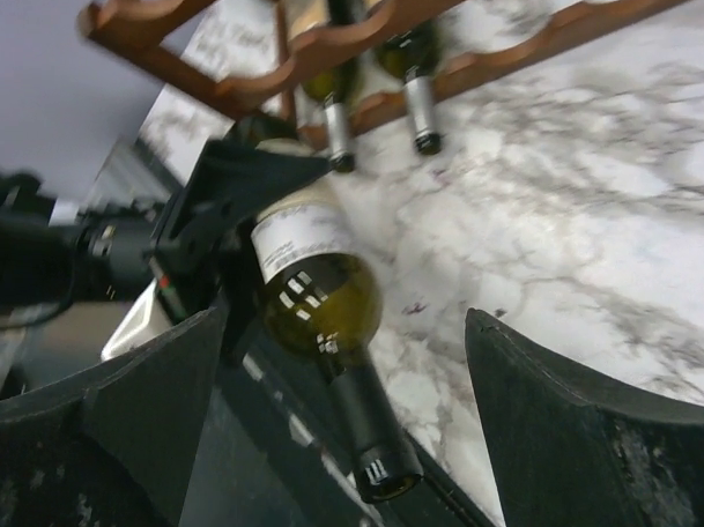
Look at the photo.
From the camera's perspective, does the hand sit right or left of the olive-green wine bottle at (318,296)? right
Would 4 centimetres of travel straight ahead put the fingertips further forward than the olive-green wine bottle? no
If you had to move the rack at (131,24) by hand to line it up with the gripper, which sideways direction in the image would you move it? right
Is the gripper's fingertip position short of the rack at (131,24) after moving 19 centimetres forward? yes
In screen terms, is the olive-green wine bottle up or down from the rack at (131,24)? down
